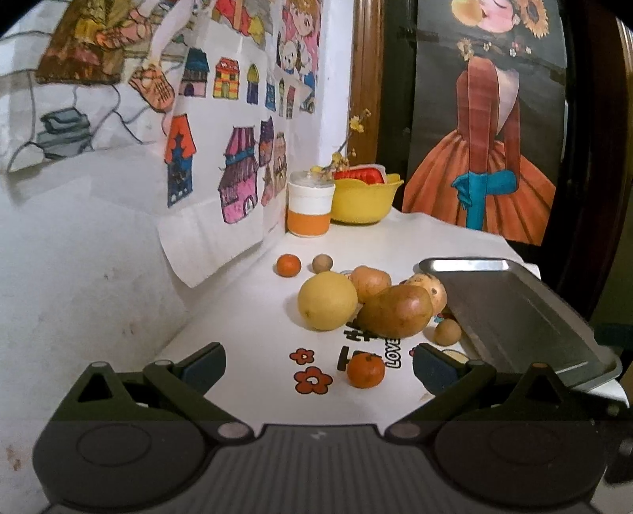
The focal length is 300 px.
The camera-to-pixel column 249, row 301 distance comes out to 31.8 cm.
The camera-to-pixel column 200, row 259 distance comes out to 26.3 cm.
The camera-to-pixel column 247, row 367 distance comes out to 23.0 cm.
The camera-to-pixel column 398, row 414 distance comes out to 19.6 cm.
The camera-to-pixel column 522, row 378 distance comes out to 7.2 cm.
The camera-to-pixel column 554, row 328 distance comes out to 28.6 cm.
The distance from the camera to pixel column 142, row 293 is 20.8 cm.
